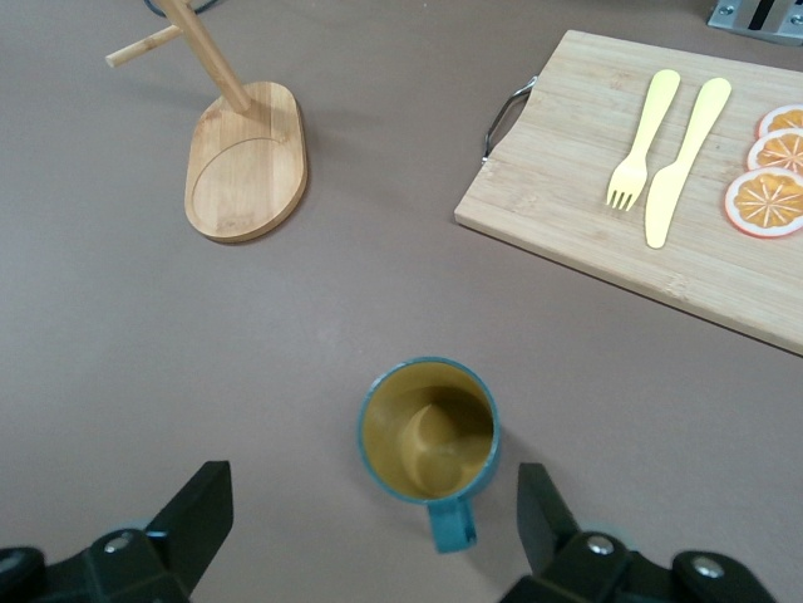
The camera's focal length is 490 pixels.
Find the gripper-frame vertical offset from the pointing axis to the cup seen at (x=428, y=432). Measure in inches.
down 2.0
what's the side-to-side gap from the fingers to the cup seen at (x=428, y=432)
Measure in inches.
right 1.1
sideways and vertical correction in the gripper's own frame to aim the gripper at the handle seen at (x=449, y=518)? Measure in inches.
right 1.4; down 2.4
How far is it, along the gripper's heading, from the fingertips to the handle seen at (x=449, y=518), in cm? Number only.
9.5
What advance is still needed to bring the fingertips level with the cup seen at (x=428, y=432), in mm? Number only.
201
